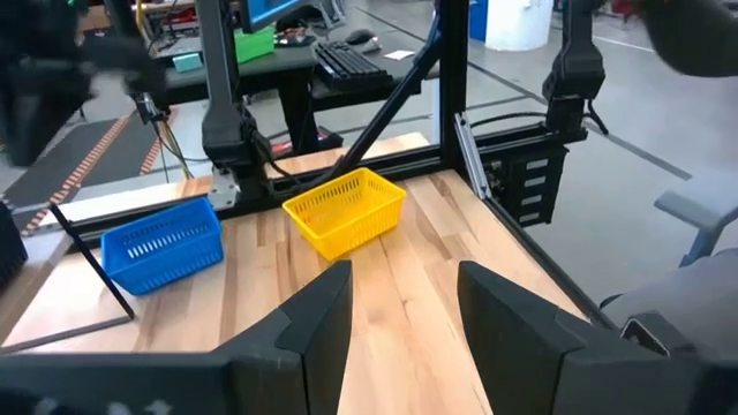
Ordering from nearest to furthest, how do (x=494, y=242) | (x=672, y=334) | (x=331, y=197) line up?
(x=672, y=334) < (x=494, y=242) < (x=331, y=197)

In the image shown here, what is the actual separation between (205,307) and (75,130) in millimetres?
3977

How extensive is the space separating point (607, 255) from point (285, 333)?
1.873 m

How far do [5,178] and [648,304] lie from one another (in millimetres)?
3843

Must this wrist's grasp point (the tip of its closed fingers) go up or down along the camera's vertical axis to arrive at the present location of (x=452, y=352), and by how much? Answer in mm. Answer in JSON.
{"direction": "down", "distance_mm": 130}

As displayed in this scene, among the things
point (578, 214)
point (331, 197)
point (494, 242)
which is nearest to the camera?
point (494, 242)

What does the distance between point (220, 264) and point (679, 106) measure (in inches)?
133.97

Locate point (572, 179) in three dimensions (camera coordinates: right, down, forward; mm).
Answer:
(1133, -180, 2101)

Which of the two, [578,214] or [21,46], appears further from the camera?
[578,214]

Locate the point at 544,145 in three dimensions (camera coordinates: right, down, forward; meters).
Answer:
(0.331, -0.125, 0.713)

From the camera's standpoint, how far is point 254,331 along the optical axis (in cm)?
6.5

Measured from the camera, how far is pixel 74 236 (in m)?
0.395

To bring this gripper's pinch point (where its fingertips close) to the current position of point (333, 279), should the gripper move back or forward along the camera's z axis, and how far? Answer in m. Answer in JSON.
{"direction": "back", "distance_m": 0.019}

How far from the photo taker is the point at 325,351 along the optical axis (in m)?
0.072

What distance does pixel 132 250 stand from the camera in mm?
563

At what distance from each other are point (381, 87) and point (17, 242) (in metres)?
0.776

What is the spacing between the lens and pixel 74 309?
0.497m

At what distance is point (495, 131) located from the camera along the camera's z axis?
2.608ft

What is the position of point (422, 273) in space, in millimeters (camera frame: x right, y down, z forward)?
(66, 82, 488)

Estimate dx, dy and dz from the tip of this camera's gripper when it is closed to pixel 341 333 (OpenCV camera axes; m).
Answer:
(-0.017, 0.010, -0.023)

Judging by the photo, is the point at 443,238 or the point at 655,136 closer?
the point at 443,238

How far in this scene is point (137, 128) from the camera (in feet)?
10.877

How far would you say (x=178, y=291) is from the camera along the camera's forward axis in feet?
1.661

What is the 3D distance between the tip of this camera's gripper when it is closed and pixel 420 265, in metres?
0.399

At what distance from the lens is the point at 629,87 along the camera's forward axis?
310.0cm

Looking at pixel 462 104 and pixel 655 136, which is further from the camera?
pixel 655 136

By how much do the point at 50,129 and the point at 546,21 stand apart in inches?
178.34
